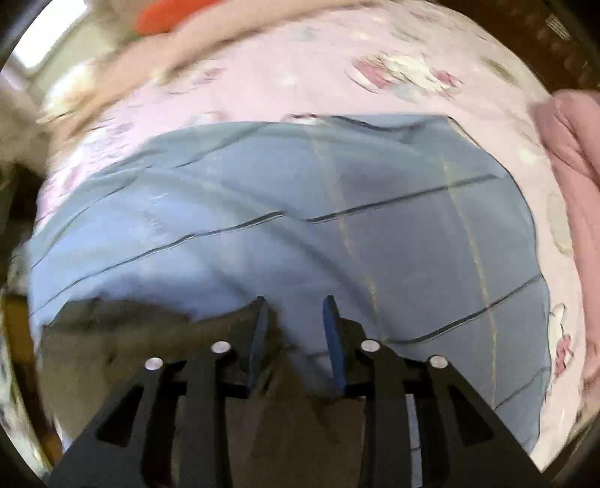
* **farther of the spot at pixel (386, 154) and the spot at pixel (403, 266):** spot at pixel (386, 154)
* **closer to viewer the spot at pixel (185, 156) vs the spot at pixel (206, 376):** spot at pixel (206, 376)
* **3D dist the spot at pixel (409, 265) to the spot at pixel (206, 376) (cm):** 22.9
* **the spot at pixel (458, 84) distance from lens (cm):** 28.5
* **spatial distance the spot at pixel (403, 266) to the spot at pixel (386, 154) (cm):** 14.6
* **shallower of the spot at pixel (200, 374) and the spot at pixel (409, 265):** spot at pixel (200, 374)
